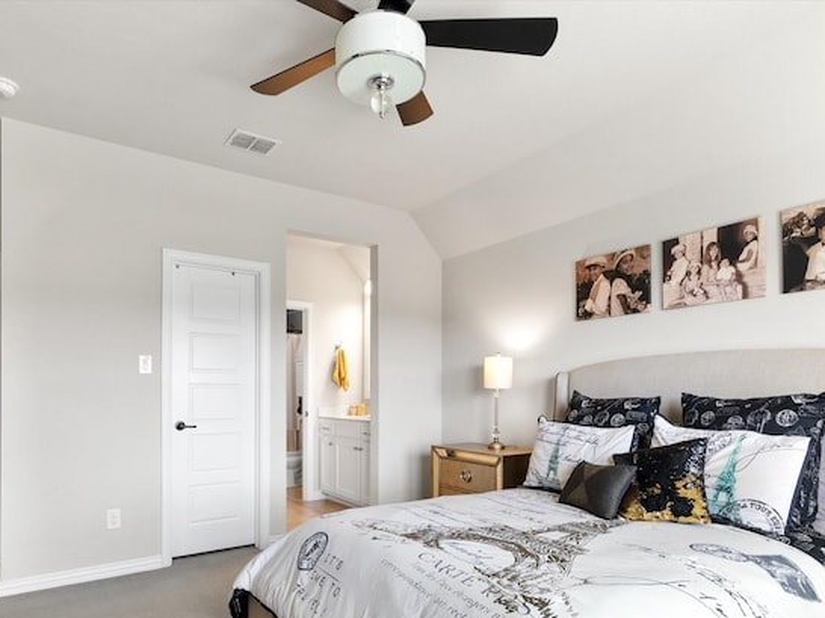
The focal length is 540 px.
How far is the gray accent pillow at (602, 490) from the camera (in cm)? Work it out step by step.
Opposite edges: (570, 473), (625, 494)
Physical size ≈ 25.5 cm
Size in the image = sqrt((625 - 570)^2 + (494 - 473)^2) = 59 px
Distance = focal length * physical size / size in the image = 540 * 25.5 / 59 = 233.4 cm
